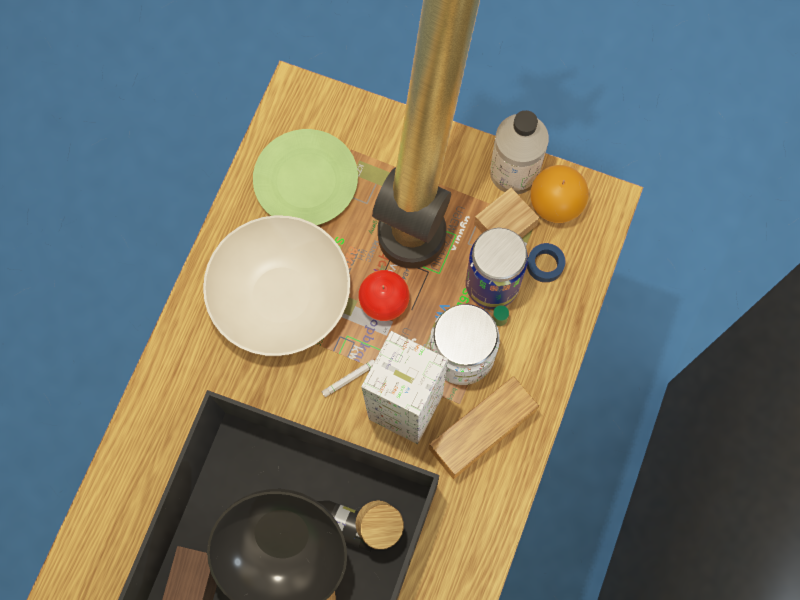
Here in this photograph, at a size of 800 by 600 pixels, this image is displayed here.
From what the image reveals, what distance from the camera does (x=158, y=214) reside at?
2.490 meters

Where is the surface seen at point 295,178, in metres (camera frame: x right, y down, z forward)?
(-0.147, -0.171, 1.500)

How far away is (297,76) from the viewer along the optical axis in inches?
61.08

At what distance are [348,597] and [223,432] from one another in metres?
0.267

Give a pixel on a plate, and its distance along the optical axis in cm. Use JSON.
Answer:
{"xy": [305, 176], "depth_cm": 150.1}

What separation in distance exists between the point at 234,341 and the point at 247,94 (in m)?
1.320

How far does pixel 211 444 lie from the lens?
139.4 centimetres

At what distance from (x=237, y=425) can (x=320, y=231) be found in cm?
27.9

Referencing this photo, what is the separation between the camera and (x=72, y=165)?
2.527m

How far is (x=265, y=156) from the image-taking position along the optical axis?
4.915 ft

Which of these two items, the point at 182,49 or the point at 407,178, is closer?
the point at 407,178

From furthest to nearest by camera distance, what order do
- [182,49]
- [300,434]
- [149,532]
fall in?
[182,49] > [300,434] > [149,532]

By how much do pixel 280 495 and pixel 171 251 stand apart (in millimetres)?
1300

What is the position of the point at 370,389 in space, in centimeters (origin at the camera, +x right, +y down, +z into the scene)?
(-3.3, 10.1, 120.3)

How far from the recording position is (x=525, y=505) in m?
1.374

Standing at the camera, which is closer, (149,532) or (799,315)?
(149,532)

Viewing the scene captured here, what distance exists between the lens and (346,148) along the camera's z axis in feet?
4.915

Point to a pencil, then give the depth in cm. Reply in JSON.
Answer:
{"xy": [348, 378], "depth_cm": 141.3}

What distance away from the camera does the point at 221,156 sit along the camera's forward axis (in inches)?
99.58
